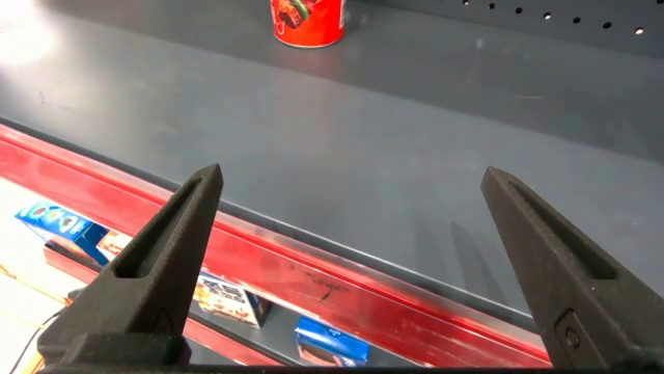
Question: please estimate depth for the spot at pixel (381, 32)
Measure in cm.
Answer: 36.6 cm

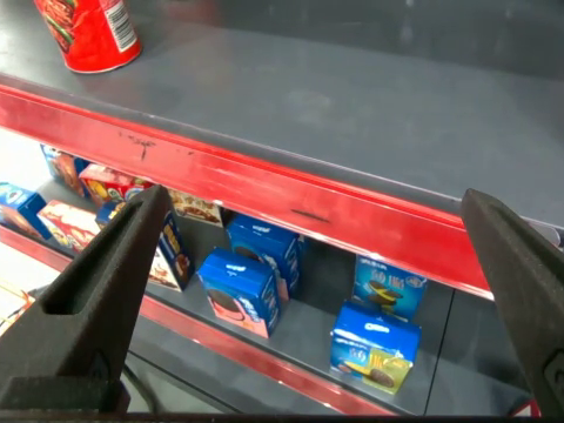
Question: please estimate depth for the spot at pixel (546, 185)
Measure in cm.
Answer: 21.2 cm

